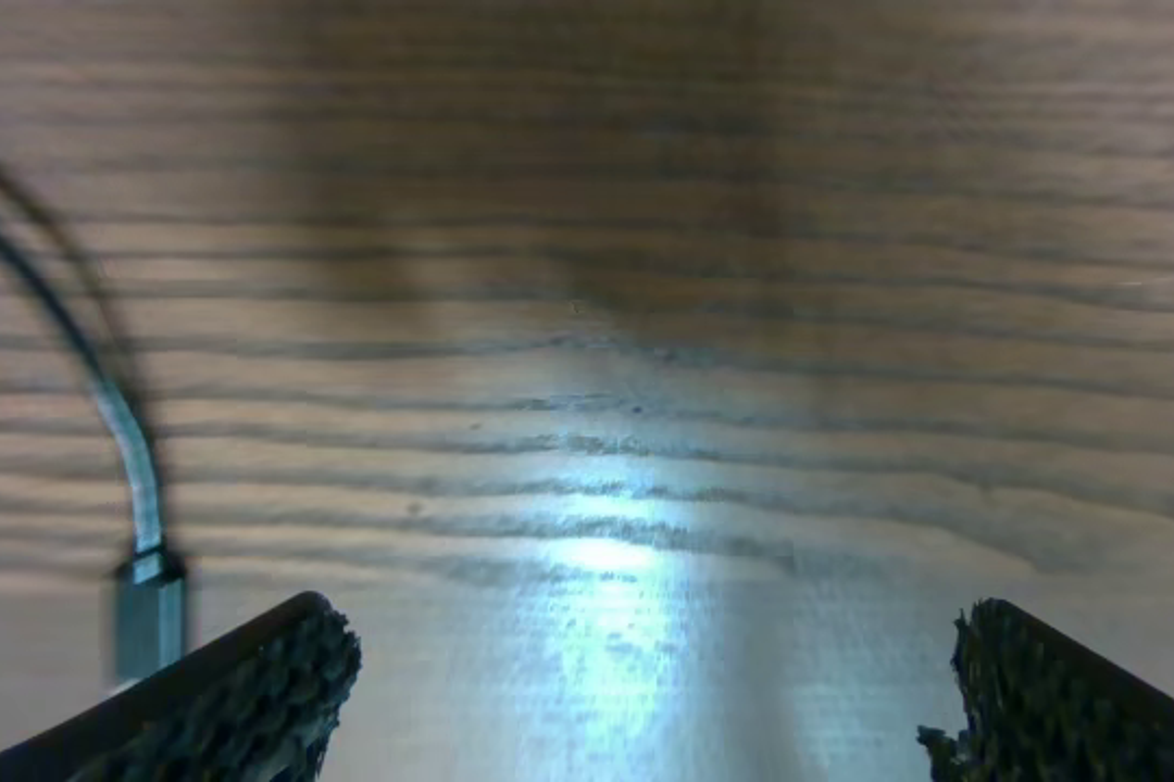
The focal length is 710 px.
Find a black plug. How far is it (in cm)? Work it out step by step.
Location: (148, 576)
Edge pixels: (116, 614), (188, 614)
Apparent span = 188 - 116 = 72 px
True span: about 1.5 cm
Distance = focal length * true span / apparent span = 710 * 1.5 / 72 = 14.8 cm
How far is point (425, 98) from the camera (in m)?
0.138
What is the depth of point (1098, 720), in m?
0.070
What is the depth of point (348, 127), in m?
0.139
